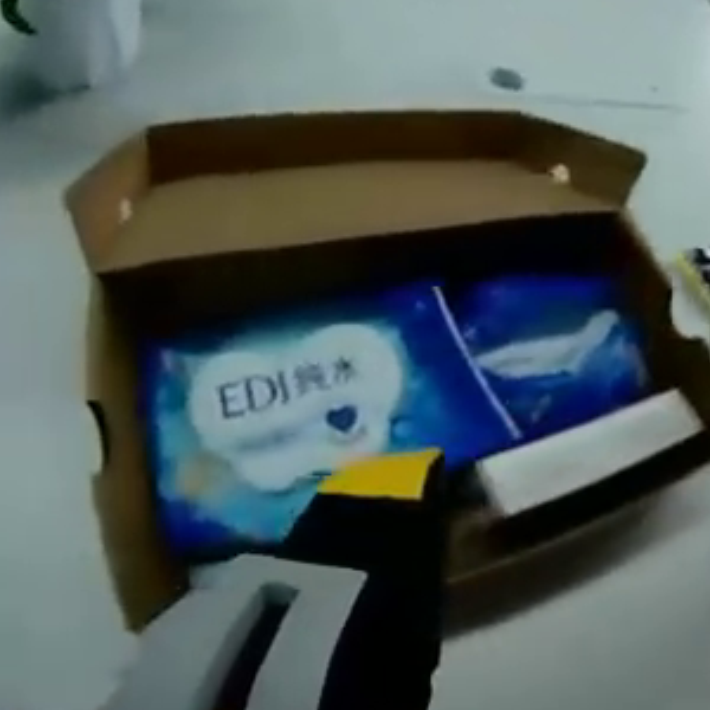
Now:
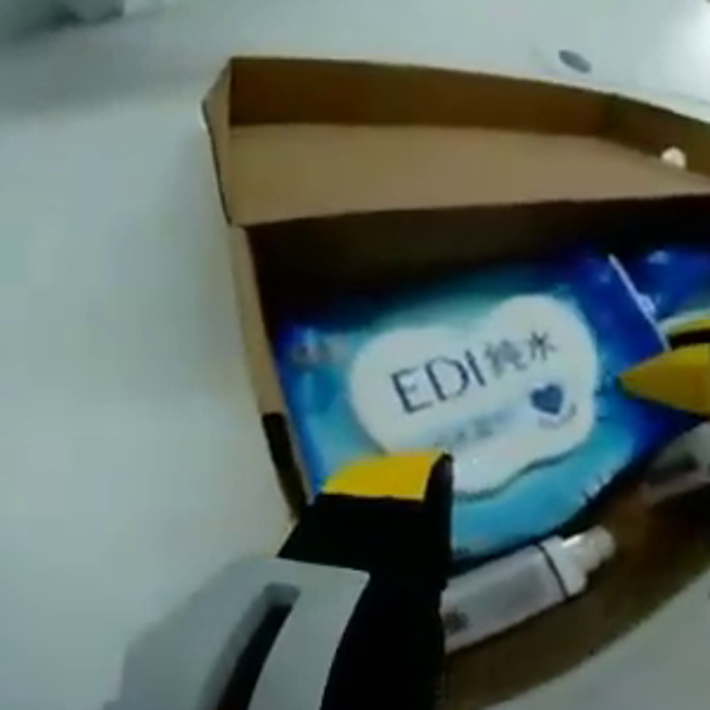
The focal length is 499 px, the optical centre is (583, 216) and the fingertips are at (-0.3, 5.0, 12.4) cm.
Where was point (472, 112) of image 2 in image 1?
[364, 148]
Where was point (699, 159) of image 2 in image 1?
[579, 176]
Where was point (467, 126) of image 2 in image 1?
[361, 162]
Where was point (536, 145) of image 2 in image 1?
[420, 174]
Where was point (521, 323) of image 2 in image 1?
[334, 347]
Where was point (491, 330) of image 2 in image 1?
[304, 353]
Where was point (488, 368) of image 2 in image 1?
[295, 386]
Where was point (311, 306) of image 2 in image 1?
[171, 330]
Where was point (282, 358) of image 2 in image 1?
[145, 372]
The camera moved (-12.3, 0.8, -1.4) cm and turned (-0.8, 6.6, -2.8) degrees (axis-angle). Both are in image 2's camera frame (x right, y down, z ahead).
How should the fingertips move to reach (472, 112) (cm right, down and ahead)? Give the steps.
In image 1: (364, 148)
Lens distortion: too large to triangulate
Depth ≈ 33.7 cm
Right of the camera ≈ -7.8 cm
Down from the camera ≈ -7.3 cm
From the fingertips = (right, down, depth) − fingertips = (-7.8, -7.3, 33.7) − (-0.3, 5.0, 12.4) = (-7.5, -12.3, 21.3) cm
Would the fingertips close on that exact spot? no
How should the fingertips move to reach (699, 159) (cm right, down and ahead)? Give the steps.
In image 1: (579, 176)
Lens distortion: small
With the camera's turn undone = (579, 176) rotated by (0.8, -6.6, 2.8) degrees = (523, 167)
Disparity in x = 523 − 699 = -176 px
Pixels from centre = 523 − 583 = -60 px
Depth = (focal length × move right − pixels from centre × move ahead) / disparity = (499 × (-12.3) − (-60) × (-1.4)) / (-176) = (-6137.7 − 84) / (-176) = -6221.7 / (-176) = 35.4 cm
Right of the camera ≈ 8.4 cm
Down from the camera ≈ -4.1 cm
From the fingertips = (right, down, depth) − fingertips = (8.4, -4.1, 35.4) − (-0.3, 5.0, 12.4) = (8.7, -9.1, 23.0) cm
Would the fingertips close on that exact spot? no
